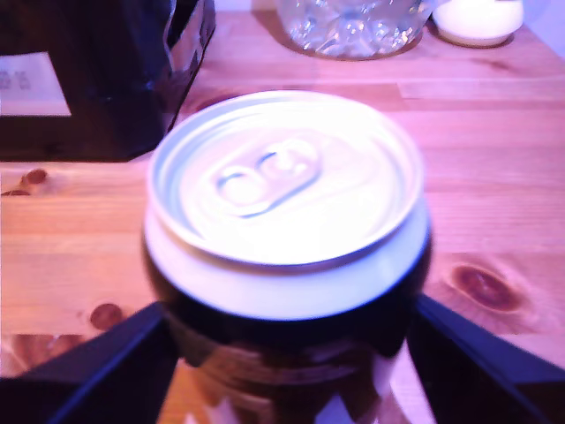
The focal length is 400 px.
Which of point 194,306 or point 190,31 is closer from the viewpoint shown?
point 194,306

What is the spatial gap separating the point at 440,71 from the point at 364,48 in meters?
0.07

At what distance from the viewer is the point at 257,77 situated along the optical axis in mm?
351

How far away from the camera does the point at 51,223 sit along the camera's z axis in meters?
0.23

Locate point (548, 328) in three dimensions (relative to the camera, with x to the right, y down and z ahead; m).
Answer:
(0.113, 0.050, 0.175)

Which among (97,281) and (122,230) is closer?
(97,281)

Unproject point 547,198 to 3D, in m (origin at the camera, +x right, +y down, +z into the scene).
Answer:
(0.151, -0.009, 0.234)

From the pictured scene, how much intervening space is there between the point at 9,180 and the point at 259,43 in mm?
257

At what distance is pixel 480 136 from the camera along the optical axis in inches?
11.04

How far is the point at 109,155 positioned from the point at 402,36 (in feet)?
0.89

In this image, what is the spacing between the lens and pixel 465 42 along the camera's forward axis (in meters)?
0.38

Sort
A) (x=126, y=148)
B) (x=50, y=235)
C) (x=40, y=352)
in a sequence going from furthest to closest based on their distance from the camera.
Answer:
(x=126, y=148) → (x=50, y=235) → (x=40, y=352)

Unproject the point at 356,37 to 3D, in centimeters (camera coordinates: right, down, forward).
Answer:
(6.0, -15.7, 35.6)

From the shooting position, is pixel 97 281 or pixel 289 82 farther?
pixel 289 82

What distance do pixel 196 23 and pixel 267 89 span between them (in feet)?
0.28

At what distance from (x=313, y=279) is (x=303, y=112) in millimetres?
49

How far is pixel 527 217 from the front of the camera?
0.732ft

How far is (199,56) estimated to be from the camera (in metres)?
0.36

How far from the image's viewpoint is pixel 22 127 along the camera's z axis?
247 millimetres

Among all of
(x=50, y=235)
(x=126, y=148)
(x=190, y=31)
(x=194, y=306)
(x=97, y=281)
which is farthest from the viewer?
(x=190, y=31)

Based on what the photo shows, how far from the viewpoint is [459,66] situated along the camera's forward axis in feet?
1.18

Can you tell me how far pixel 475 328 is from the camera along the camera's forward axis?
10.0 cm

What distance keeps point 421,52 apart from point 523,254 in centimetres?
24.7
